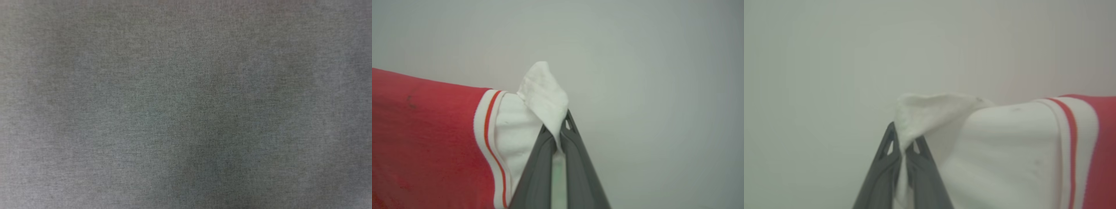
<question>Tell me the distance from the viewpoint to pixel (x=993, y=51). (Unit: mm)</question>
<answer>236 mm</answer>
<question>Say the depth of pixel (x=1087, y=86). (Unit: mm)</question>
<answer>246 mm</answer>
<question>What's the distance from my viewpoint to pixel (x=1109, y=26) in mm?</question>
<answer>241 mm</answer>
